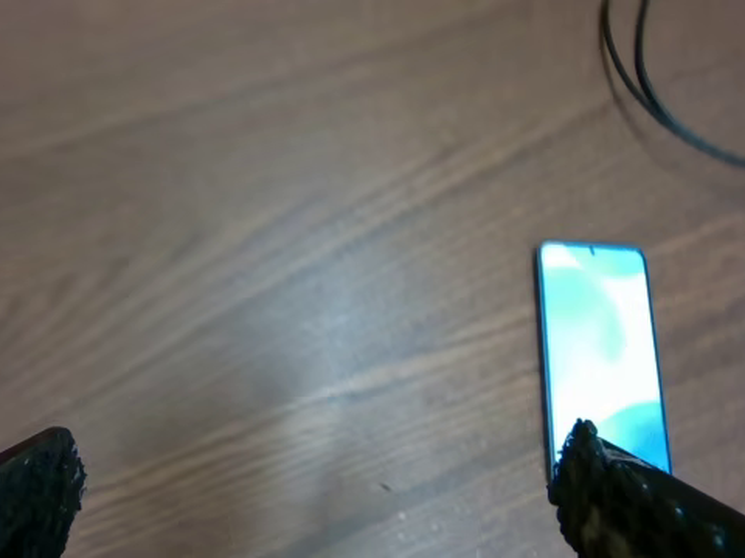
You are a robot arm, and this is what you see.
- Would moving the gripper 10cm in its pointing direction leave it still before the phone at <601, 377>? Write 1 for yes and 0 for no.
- 1
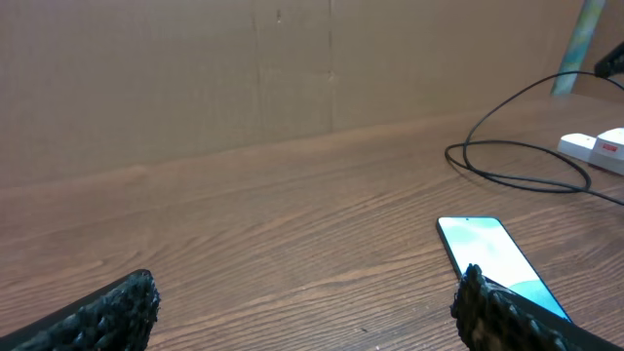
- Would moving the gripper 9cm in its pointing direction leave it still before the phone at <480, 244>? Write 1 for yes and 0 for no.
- 1
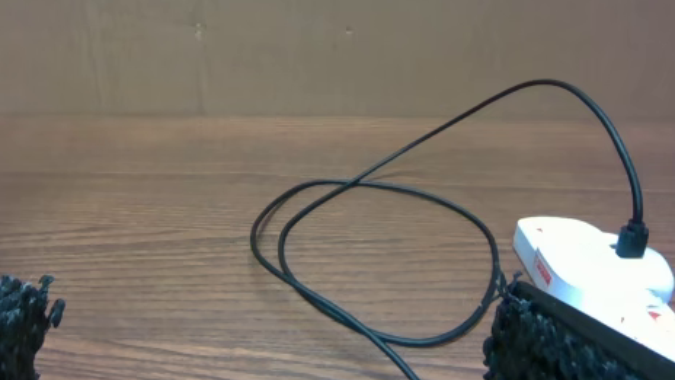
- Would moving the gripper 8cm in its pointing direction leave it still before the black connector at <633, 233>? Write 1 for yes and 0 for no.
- 1
